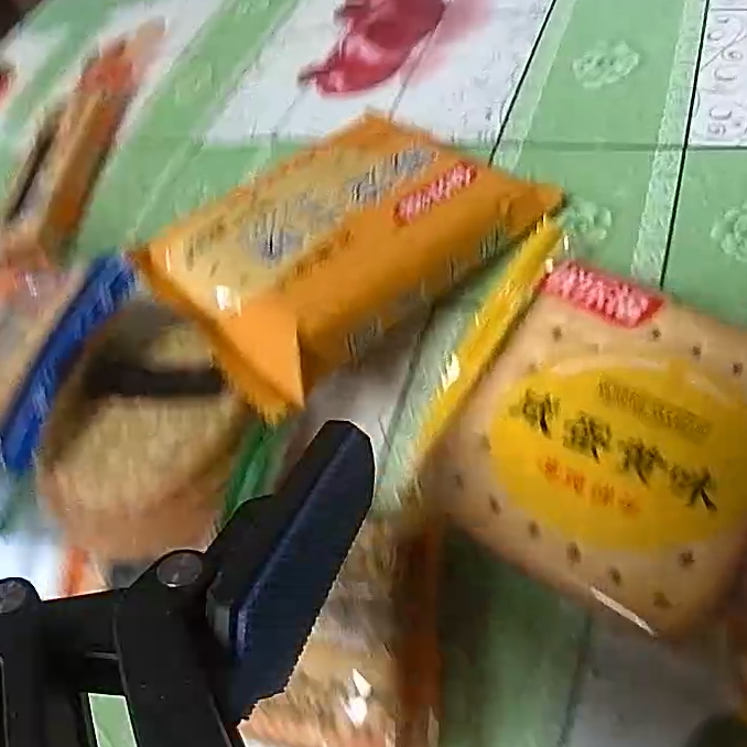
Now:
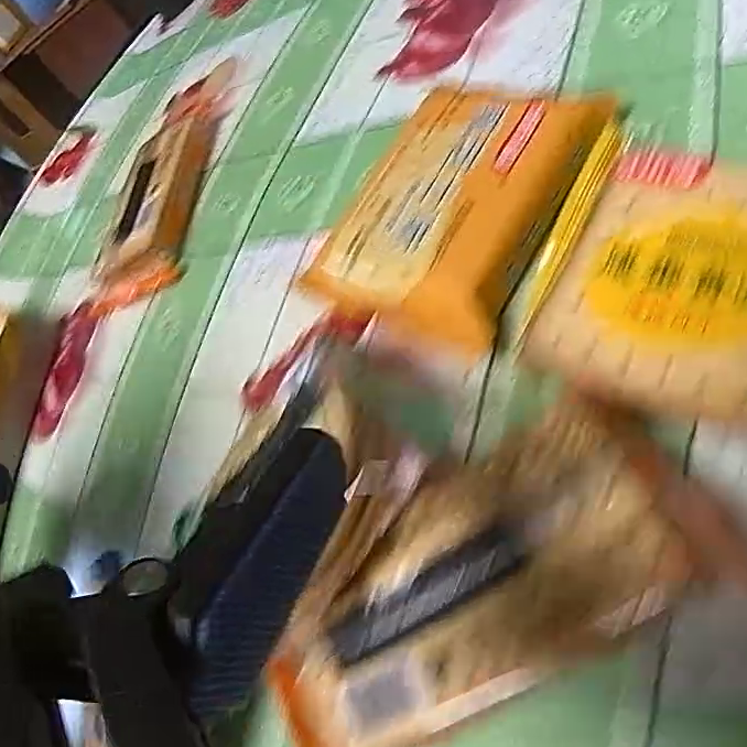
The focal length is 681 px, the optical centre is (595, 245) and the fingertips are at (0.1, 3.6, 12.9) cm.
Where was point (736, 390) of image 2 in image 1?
[652, 588]
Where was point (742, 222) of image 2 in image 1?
[689, 380]
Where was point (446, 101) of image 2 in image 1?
[372, 131]
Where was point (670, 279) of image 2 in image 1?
[595, 441]
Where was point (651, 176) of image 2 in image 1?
[590, 299]
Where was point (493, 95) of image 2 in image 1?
[423, 134]
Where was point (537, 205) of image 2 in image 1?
[428, 265]
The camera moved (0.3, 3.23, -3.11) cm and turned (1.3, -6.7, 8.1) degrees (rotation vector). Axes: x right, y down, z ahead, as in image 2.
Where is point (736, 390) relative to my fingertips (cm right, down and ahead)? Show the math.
In image 1: (652, 588)
Lens distortion: too large to triangulate
Depth by eye ≈ 14.1 cm
Right of the camera = (x - centre x) · depth / focal length = (736 - 595) · 14.1 / 681 = 2.9 cm
Down from the camera = (y - centre y) · depth / focal length = (390 - 245) · 14.1 / 681 = 3.0 cm
Offset = (right, down, depth) - fingertips = (2.9, 3.0, 14.1) - (0.1, 3.6, 12.9) = (2.8, -0.6, 1.2) cm
Between the fingers? maybe
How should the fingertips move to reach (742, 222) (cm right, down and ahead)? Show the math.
In image 1: (689, 380)
Lens distortion: small
Without the rotation = (689, 380) rotated by (-1.3, 6.7, -8.1) degrees = (792, 379)
Disparity in y = 379 - 222 = 157 px
Pixels from centre = 379 - 245 = 134 px
Depth = (focal length · move down - pixels from centre · move ahead) / disparity = (681 · 3.23 - 134 · (-3.11)) / 157 = (2199.63 - (-416.74)) / 157 = 2616.37 / 157 = 16.7 cm
Right of the camera = (x - centre x) · depth / focal length = (742 - 595) · 16.7 / 681 = 3.6 cm
Down from the camera = (y - centre y) · depth / focal length = (222 - 245) · 16.7 / 681 = -0.6 cm
Offset = (right, down, depth) - fingertips = (3.6, -0.6, 16.7) - (0.1, 3.6, 12.9) = (3.5, -4.2, 3.8) cm
Between the fingers? no
